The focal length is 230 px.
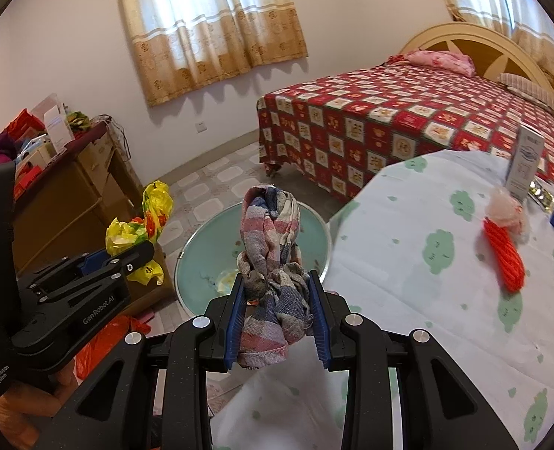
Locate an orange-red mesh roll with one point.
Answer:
(504, 256)

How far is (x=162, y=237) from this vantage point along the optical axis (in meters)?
1.35

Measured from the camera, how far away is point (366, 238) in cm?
25.8

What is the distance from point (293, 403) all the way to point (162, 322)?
3.052ft

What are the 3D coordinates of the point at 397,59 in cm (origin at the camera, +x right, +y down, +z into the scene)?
(111.8, -151.6, 148.9)

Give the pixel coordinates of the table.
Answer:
[425,275]

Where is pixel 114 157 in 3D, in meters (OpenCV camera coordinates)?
(-1.044, -0.430, 1.159)

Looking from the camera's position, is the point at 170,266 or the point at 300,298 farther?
the point at 170,266

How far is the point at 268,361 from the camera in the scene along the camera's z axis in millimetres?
82

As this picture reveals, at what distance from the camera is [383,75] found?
107.1cm

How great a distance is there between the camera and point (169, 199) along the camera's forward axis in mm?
219

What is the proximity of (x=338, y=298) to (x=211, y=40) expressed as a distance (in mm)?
1970

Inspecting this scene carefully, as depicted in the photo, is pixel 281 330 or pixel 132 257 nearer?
pixel 281 330

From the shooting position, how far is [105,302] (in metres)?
0.09

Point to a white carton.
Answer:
(524, 163)

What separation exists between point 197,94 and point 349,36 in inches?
75.89

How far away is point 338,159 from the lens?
86.2cm

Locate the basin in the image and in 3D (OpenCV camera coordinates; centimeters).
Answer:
(203, 252), at (-12.1, 4.6, 36.3)

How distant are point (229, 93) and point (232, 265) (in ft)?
5.92

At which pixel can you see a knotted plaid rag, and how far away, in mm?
(273,260), 112 mm

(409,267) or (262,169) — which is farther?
(262,169)

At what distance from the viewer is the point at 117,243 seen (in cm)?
15.2
